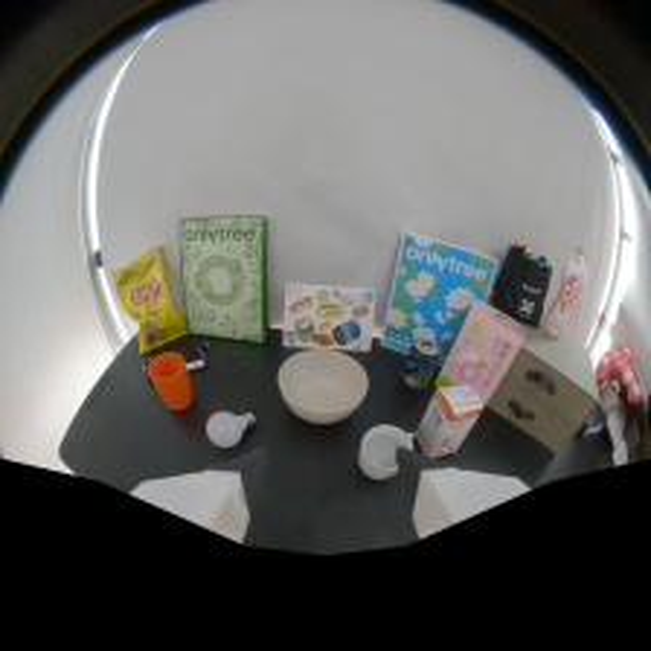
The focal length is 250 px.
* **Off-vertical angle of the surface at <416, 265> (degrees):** 1
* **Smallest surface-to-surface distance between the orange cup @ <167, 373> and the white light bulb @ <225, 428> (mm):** 85
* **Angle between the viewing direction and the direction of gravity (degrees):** 56
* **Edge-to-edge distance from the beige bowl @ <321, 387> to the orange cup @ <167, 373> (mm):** 162
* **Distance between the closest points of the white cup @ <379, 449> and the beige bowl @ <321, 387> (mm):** 40
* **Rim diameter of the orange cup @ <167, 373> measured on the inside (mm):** 67
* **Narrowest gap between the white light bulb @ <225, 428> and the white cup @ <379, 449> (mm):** 175
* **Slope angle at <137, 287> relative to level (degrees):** 62
